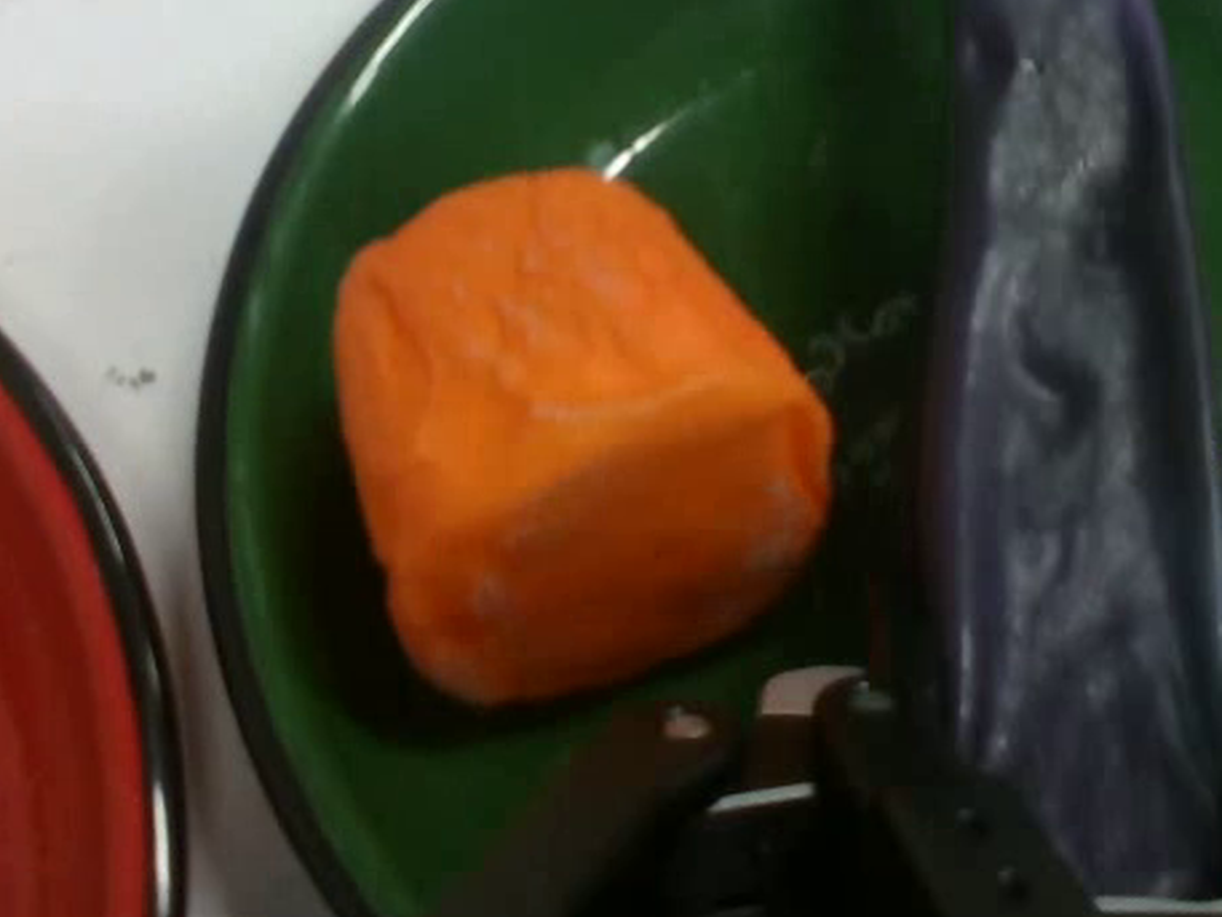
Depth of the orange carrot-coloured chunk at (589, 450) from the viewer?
18.1 cm
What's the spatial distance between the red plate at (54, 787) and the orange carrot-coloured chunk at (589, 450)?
8.5 cm
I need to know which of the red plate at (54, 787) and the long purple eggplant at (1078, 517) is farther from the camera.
the red plate
